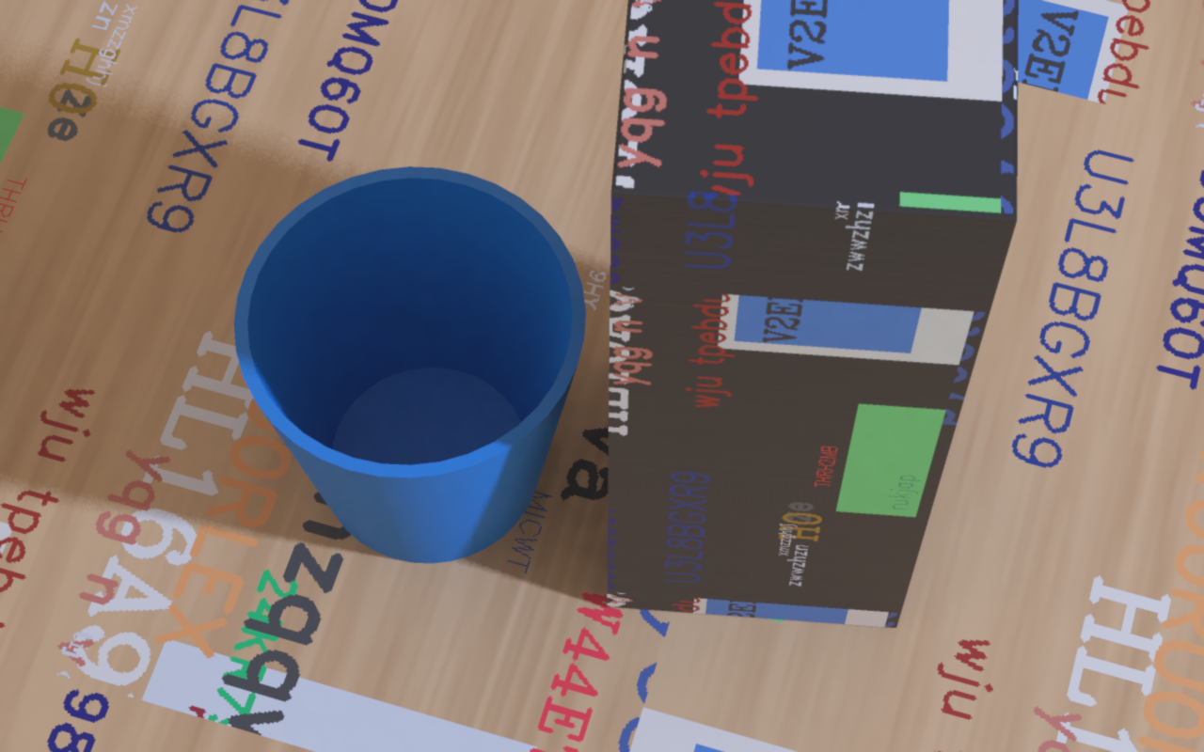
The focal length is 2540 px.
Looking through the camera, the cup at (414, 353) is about 62.8 cm away.
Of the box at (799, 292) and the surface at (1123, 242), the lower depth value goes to the box at (799, 292).
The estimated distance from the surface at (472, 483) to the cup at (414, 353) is 8.1 cm.
